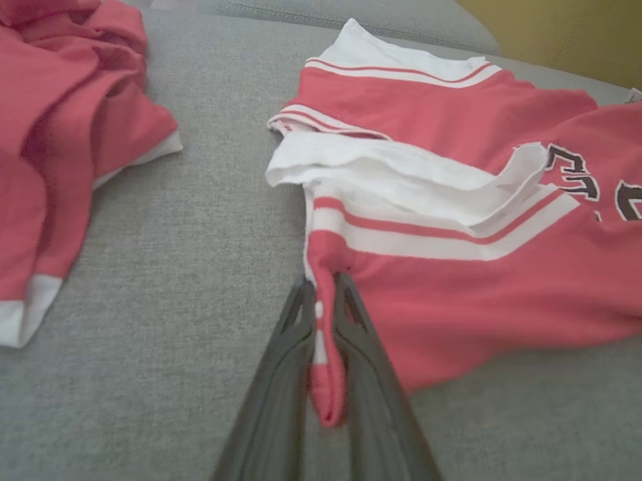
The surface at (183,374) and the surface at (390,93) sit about 0.206 meters from each other.
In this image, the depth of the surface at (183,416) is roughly 0.100 meters.
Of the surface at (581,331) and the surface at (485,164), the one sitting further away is the surface at (485,164).
